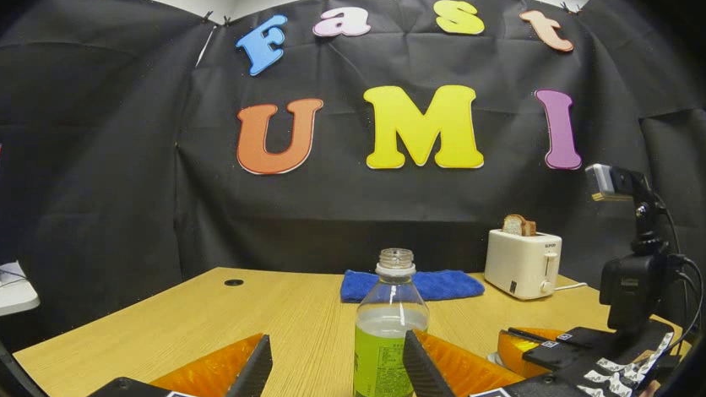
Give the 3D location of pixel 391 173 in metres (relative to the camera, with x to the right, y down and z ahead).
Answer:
(0.100, -0.075, 0.697)

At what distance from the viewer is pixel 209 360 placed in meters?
0.09

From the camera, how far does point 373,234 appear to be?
0.69 metres

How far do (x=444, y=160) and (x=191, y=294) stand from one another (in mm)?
716

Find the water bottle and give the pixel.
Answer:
(386, 339)

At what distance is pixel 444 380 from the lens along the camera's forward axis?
0.275 ft

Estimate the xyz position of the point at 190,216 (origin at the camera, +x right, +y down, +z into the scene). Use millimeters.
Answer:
(-527, 55, 763)

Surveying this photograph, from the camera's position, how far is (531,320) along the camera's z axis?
34.3 cm

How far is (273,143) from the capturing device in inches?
30.31

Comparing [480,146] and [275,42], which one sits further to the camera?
[275,42]

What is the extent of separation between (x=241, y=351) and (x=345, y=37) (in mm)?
1019

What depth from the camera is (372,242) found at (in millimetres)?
687

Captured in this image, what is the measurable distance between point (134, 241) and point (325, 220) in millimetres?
588

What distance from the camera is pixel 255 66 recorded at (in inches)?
34.17

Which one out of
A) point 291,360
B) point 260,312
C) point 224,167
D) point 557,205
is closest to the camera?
point 291,360

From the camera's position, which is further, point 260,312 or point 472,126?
point 472,126

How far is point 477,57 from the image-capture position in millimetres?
702

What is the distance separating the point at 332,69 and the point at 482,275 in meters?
0.83
